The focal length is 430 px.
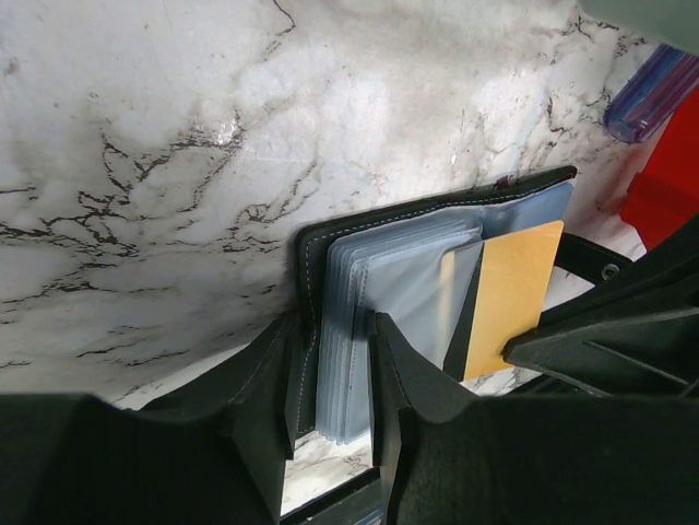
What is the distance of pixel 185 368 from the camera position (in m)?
0.135

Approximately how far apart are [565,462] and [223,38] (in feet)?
0.310

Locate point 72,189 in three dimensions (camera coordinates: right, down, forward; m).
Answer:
(-0.058, -0.016, 0.088)

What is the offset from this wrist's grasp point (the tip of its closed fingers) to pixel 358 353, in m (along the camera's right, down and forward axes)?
(0.009, 0.012, 0.006)

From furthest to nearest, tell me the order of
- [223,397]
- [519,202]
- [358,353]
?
[519,202], [358,353], [223,397]

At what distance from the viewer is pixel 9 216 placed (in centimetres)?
8.4

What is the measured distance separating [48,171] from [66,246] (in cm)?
1.8

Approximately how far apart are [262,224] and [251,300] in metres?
0.027

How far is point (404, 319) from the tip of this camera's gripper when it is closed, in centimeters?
2.8

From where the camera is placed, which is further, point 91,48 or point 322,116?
point 322,116

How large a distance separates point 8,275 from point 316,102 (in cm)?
8.0

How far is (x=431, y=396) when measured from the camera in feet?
0.252

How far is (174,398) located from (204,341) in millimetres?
62

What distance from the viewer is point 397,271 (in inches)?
5.63

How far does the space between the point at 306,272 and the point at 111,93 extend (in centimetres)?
7.3

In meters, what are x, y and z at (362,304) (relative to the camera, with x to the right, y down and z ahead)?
(0.003, 0.012, 0.141)

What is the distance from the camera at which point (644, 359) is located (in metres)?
0.195

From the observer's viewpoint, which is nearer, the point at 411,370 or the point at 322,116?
the point at 411,370

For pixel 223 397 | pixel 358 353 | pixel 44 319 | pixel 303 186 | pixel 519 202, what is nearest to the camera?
pixel 223 397

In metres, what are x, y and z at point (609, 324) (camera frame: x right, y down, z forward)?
(0.113, 0.025, 0.187)

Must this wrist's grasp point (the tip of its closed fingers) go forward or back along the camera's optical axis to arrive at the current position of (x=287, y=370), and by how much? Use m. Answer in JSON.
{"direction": "back", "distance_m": 0.030}

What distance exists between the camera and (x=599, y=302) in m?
0.195

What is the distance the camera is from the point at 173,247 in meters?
0.109

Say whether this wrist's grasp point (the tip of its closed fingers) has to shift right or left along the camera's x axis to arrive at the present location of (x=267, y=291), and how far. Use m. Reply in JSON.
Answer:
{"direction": "left", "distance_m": 0.021}

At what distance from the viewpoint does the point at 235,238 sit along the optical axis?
11.8cm

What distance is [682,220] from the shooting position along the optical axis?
262mm

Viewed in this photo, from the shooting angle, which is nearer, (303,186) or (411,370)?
(411,370)
